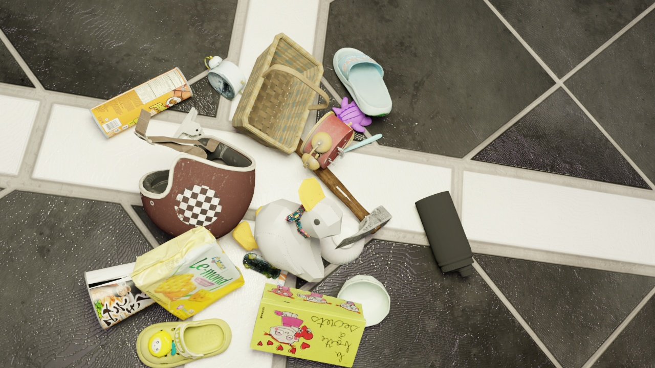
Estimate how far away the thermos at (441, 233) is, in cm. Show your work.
Edge pixels: (434, 194), (464, 276)
Real span across the line of sight ≈ 20.8 cm
Apparent span = √((464 − 434)² + (276 − 194)²) = 87 px
Focal length ≈ 470 px
Distance from the camera = focal length × real span / apparent span = 470 × 20.8 / 87 = 112.4 cm
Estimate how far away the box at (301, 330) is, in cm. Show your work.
Edge pixels: (257, 315), (362, 337)
Real span across the line of sight ≈ 22.4 cm
Apparent span = √((362 − 257)² + (337 − 315)²) = 107 px
Distance from the camera = focal length × real span / apparent span = 470 × 22.4 / 107 = 98.4 cm
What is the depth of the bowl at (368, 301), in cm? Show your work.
Edge pixels: (347, 279), (385, 317)
Real span across the line of sight ≈ 11.9 cm
Apparent span = √((385 − 347)² + (317 − 279)²) = 54 px
Distance from the camera = focal length × real span / apparent span = 470 × 11.9 / 54 = 103.6 cm
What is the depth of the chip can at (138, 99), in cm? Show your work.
Edge pixels: (96, 124), (186, 79)
Real span across the line of sight ≈ 23.0 cm
Apparent span = √((186 − 96)² + (124 − 79)²) = 101 px
Distance from the camera = focal length × real span / apparent span = 470 × 23.0 / 101 = 107.0 cm
